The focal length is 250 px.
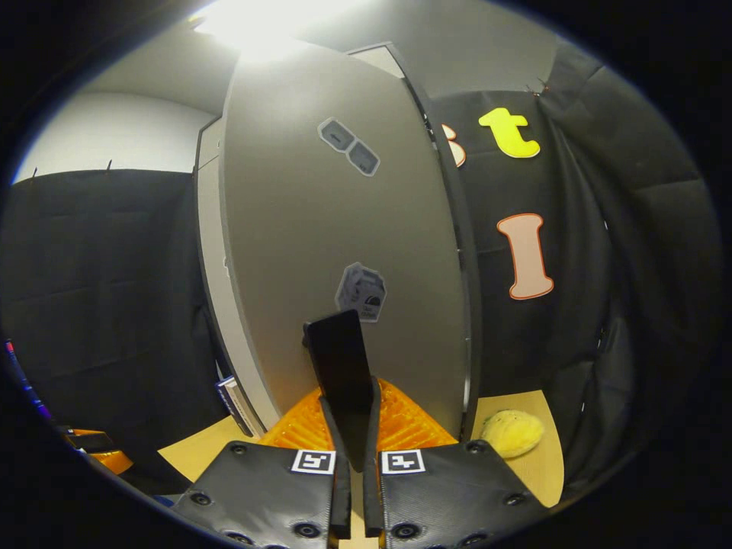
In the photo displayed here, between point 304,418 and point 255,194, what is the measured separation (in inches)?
5.53

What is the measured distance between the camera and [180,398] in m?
0.868

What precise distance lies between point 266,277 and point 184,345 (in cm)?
133.9

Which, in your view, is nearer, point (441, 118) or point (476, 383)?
point (476, 383)

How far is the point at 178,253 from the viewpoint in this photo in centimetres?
109.7

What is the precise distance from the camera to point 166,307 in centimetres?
97.4

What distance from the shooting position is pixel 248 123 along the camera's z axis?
12.1 centimetres

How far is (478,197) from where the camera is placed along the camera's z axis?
0.705 m

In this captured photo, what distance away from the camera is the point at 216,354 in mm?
1117

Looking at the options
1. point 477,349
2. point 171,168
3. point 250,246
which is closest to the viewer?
point 250,246

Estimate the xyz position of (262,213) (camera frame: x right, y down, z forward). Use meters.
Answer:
(-0.060, -0.041, 0.131)

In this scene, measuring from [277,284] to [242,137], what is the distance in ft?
0.365

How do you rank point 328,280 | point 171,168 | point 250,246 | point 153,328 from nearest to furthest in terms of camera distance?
point 250,246 → point 328,280 → point 153,328 → point 171,168

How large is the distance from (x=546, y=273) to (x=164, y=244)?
176.8cm

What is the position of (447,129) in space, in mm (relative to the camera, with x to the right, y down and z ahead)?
(293, -588, 699)

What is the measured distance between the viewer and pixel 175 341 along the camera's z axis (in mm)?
971

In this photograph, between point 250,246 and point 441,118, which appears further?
point 441,118

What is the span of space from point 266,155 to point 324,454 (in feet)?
0.583

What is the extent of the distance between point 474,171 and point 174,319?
156.4 centimetres

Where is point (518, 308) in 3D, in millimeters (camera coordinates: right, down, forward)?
(515, 125, 705)

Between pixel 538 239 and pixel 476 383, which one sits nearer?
pixel 476 383

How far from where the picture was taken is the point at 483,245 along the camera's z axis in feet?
2.371

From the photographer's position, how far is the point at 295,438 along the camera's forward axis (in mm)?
80
